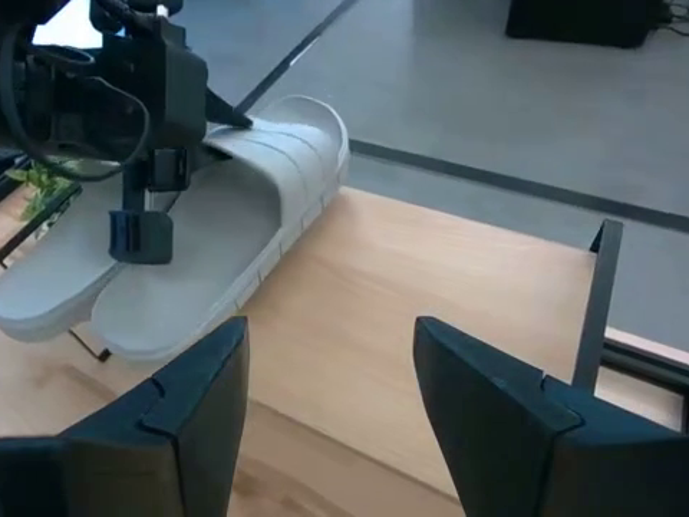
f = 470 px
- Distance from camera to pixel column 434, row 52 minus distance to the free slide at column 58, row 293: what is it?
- 215.0 centimeters
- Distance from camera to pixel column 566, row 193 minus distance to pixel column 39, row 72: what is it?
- 159.8 centimeters
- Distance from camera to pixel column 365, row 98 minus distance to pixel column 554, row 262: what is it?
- 191.8 centimeters
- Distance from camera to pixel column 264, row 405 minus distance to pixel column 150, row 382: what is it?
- 22.4 centimeters
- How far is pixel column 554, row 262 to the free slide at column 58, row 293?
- 35.3 centimeters
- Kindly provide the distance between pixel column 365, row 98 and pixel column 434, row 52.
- 50.6 centimeters
